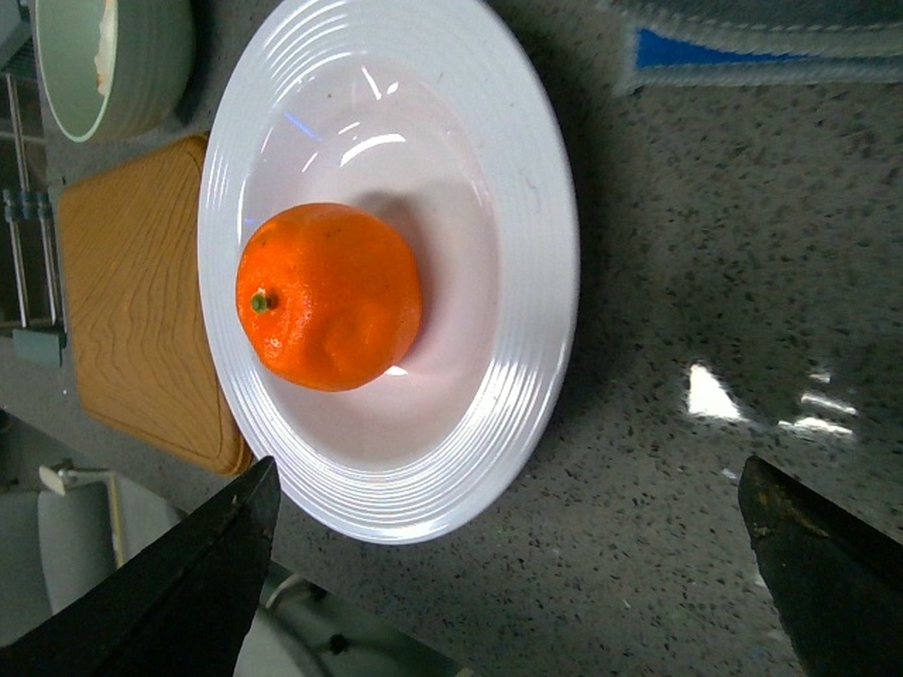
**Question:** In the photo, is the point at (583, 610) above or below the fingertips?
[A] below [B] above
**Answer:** A

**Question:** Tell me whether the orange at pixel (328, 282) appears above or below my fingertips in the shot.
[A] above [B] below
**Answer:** A

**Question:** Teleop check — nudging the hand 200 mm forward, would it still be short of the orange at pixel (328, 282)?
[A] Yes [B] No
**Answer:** B

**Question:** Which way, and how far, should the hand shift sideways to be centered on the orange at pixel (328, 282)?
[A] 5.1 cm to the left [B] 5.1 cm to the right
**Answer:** A

